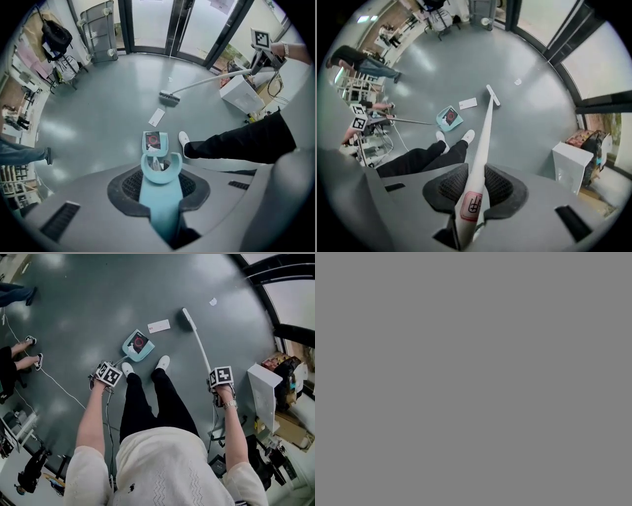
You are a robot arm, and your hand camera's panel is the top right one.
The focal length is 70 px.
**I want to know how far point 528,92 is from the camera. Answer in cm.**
71.8 centimetres.

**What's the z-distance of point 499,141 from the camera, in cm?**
82.0 centimetres.

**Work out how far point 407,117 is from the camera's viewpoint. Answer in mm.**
1011 millimetres.

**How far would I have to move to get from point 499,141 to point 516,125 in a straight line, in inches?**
10.0 inches.

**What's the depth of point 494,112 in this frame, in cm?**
80.1 centimetres.

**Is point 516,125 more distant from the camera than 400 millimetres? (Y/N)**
Y.

